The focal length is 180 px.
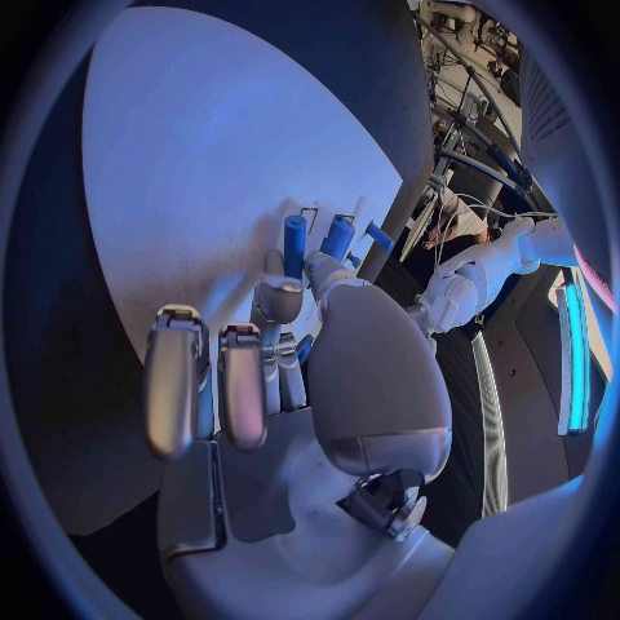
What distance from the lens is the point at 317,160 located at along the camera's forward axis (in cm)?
10.9

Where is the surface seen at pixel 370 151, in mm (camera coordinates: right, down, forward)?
(68, -134, 147)

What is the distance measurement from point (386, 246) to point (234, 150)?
22.3 centimetres

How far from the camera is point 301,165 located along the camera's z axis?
0.102 m

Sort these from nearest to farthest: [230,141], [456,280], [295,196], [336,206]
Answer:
[230,141] → [295,196] → [336,206] → [456,280]

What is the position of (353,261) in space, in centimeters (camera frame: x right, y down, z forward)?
(6.9, -5.6, 24.2)

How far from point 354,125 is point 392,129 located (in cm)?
8.9

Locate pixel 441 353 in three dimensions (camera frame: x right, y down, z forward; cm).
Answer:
(149.4, 38.6, 154.0)

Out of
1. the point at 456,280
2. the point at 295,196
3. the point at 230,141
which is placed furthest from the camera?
the point at 456,280

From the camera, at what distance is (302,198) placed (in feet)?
0.399

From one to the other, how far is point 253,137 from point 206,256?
0.059 meters

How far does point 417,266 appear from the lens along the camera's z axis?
7.279ft

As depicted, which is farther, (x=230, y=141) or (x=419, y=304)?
(x=419, y=304)

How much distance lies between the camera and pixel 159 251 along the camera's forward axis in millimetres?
65

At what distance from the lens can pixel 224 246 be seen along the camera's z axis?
0.095 meters

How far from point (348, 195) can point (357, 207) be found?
0.108 feet

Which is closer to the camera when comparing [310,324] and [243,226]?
[243,226]

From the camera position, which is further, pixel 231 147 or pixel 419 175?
pixel 419 175

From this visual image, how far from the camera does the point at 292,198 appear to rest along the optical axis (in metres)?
0.114

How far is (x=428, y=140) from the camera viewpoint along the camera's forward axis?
0.255m

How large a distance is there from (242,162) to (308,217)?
6.0 centimetres

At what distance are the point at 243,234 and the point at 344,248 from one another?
0.088 meters

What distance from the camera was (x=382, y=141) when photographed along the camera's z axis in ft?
0.499
